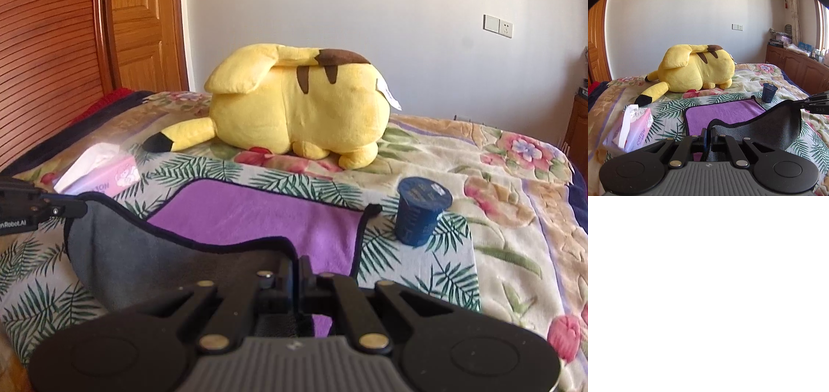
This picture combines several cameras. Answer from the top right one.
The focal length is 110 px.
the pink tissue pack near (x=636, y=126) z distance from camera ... 219 mm.
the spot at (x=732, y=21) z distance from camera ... 1206 mm.
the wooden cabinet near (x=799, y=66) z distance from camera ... 999 mm.
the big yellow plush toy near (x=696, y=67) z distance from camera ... 482 mm.
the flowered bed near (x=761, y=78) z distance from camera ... 687 mm.
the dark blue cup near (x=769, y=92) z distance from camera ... 395 mm.
